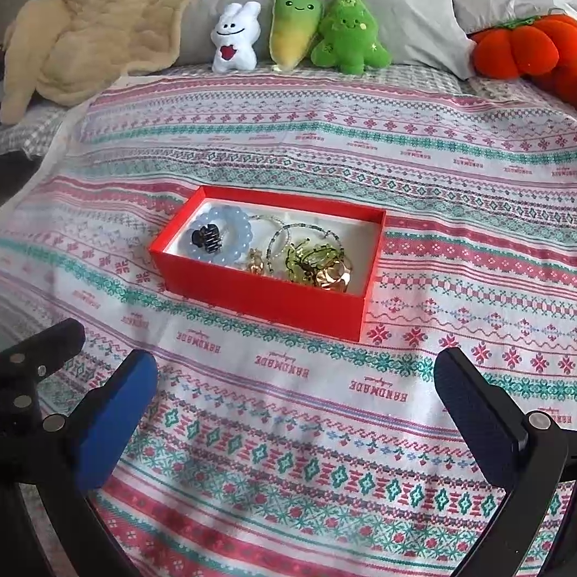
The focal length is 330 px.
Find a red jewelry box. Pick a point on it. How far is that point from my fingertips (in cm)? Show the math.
Where the fingertips would meet: pixel (300, 348), depth ≈ 12.9 cm
Red jewelry box: pixel (311, 309), depth ≈ 23.0 cm
Ahead = object depth − fingertip depth = 23.0 − 12.9 = 10.1 cm
Right of the fingertips ≈ 0.9 cm
Down from the fingertips ≈ 0.0 cm
Total distance = √(ahead² + right² + down²) = √(10.1² + 0.9² + 0.0²) = 10.1 cm
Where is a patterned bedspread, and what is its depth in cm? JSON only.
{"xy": [281, 452], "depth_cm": 18.8}
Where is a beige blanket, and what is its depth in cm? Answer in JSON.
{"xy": [110, 21], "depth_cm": 69.8}
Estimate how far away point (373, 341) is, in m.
0.241
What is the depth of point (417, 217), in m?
0.316
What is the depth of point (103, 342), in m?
0.249
